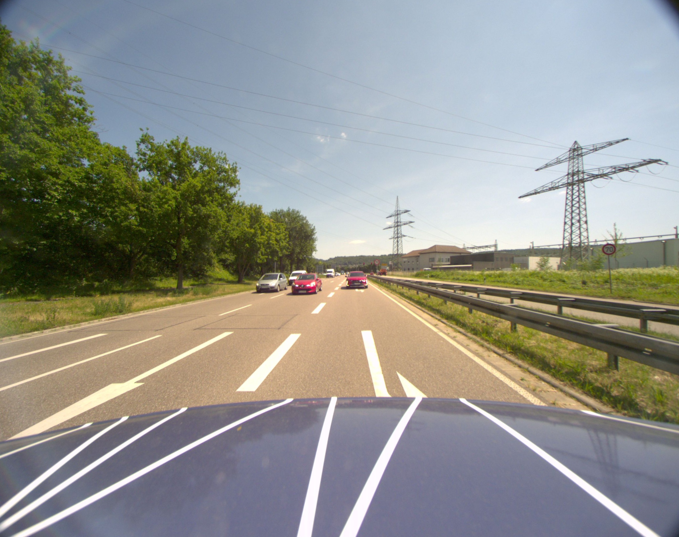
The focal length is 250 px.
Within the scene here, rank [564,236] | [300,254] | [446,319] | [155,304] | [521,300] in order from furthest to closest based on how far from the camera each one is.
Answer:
[300,254]
[564,236]
[155,304]
[521,300]
[446,319]

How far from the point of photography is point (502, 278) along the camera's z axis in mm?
30199

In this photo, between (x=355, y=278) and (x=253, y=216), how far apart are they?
1298 centimetres

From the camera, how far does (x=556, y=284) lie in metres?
22.0

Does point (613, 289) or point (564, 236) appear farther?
point (564, 236)

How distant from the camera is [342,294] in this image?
1709 cm

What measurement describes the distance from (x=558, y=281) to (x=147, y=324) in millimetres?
32523

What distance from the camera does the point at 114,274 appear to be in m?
23.2

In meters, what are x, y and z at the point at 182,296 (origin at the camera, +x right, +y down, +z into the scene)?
(-9.48, 1.69, 14.75)

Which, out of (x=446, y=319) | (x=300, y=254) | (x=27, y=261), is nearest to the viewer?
(x=446, y=319)

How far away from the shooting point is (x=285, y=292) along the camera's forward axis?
20274 millimetres

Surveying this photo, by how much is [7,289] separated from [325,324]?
18557 mm

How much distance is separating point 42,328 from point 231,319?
5202mm

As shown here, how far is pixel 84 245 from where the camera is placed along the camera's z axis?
914 inches

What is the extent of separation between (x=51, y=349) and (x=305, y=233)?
4170 centimetres

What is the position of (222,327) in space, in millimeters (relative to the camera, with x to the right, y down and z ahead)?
(-3720, 1859, 7790)

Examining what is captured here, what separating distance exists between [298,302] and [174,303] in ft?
21.6

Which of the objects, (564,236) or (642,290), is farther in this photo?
(564,236)

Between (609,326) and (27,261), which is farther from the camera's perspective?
(27,261)

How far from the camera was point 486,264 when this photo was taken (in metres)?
72.0

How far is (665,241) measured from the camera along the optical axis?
932 inches

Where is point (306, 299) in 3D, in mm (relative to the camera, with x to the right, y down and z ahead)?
(-2052, 1857, 15185)

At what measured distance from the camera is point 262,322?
8429 mm
